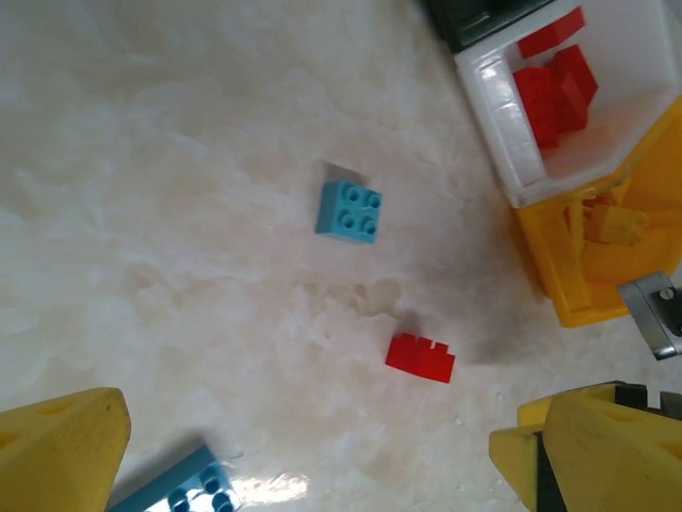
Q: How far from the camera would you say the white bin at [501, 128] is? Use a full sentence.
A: The photo places the white bin at [501, 128] at a depth of 12 inches.
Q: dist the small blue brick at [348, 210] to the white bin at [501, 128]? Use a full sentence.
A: The real-world distance between the small blue brick at [348, 210] and the white bin at [501, 128] is approximately 5 inches.
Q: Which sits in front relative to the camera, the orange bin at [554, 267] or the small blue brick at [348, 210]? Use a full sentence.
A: Looking at the orange bin at [554, 267] and the small blue brick at [348, 210], the camera sits closer to the small blue brick.
